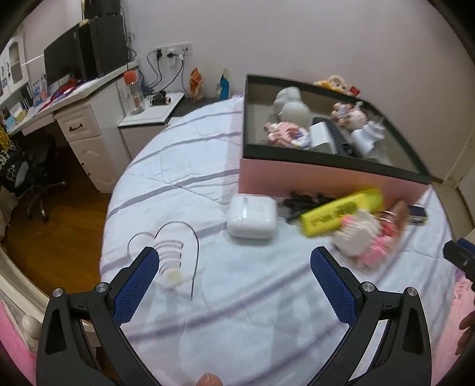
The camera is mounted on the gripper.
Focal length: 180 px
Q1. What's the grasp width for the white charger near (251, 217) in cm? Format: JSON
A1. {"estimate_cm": 4.2}

